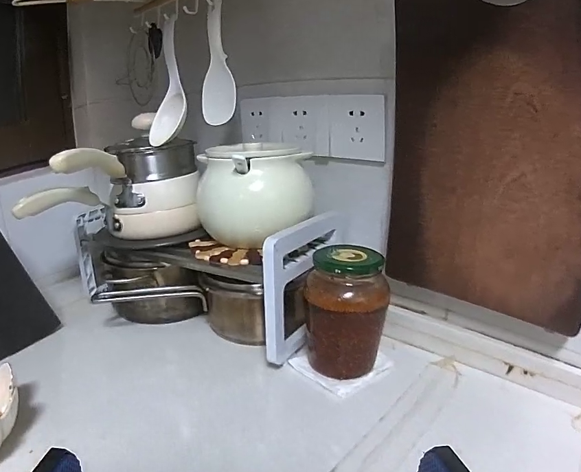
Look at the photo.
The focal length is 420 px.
Of the spot at pixel <323, 286> and the spot at pixel <80, 131>, which lies nearer to the camera?

The spot at pixel <323, 286>.

please estimate depth for the spot at pixel <356, 411>
No need to be exact.

0.43 m.

Please report the distance between the lens and the spot at pixel <522, 54>. No need to be exact.

0.38 m.

What's the z-distance of the spot at pixel <55, 167> from the camera? No need to be exact.

0.44 m.

For this image, determine the depth of the spot at pixel <128, 84>. No need to be exact.

0.72 m.

